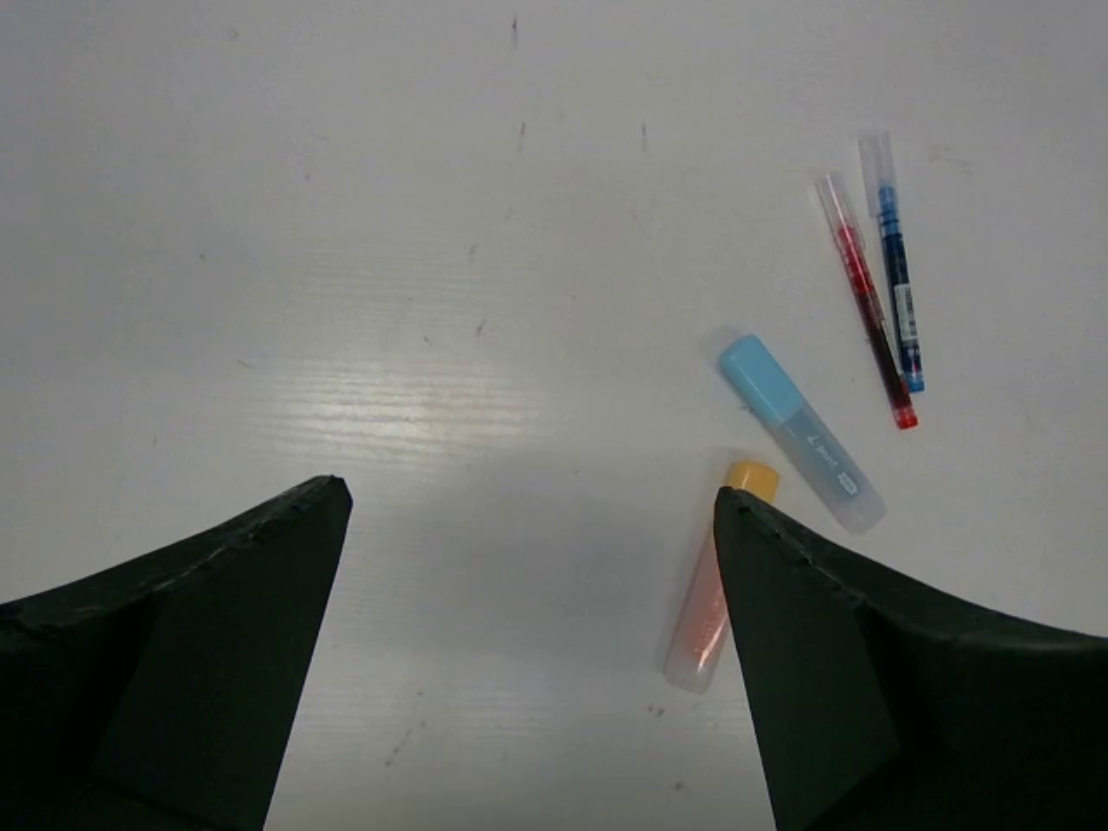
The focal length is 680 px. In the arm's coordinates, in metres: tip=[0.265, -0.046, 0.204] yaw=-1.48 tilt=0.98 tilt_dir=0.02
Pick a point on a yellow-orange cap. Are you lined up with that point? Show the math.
Yellow-orange cap: pixel (752, 476)
Where the gripper would land if lowered vertically: (500, 492)
Offset right in the picture: about 0.124 m
Offset up in the picture: about 0.009 m
Picture right, in the arm's axes = (cos(yaw), sin(yaw)) = (cos(-1.48), sin(-1.48)) = (0.091, -0.996)
Picture up, in the arm's axes = (-sin(yaw), cos(yaw)) = (0.996, 0.091)
Move = offset right * picture right + offset up * picture up = 0.124 * (0.091, -0.996) + 0.009 * (0.996, 0.091) = (0.020, -0.123) m
Target = tip + move = (0.265, -0.046) + (0.020, -0.123) = (0.285, -0.169) m
Length of the move = sqrt(0.020^2 + (-0.123)^2) = 0.125 m
Lined up (within 0.02 m)? 0.125 >= 0.02, so no
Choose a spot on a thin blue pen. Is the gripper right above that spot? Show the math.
Thin blue pen: pixel (875, 146)
Where the gripper would land if lowered vertically: (500, 492)
Offset right in the picture: about 0.200 m
Offset up in the picture: about 0.189 m
Picture right, in the arm's axes = (cos(yaw), sin(yaw)) = (cos(-1.48), sin(-1.48)) = (0.091, -0.996)
Picture up, in the arm's axes = (-sin(yaw), cos(yaw)) = (0.996, 0.091)
Move = offset right * picture right + offset up * picture up = 0.200 * (0.091, -0.996) + 0.189 * (0.996, 0.091) = (0.206, -0.182) m
Target = tip + move = (0.265, -0.046) + (0.206, -0.182) = (0.471, -0.228) m
Length of the move = sqrt(0.206^2 + (-0.182)^2) = 0.275 m
Lined up (within 0.02 m)? 0.275 >= 0.02, so no
